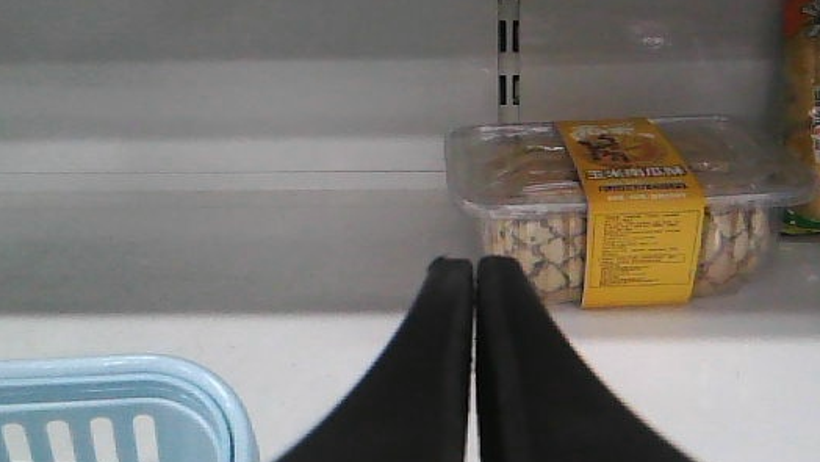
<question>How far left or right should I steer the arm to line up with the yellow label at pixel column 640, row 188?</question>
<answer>Right 4.3 inches.</answer>
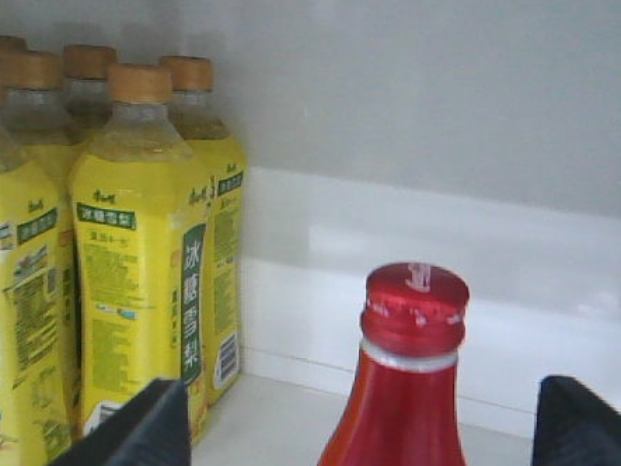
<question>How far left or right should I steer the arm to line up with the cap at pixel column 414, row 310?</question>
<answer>Right 0.5 inches.</answer>
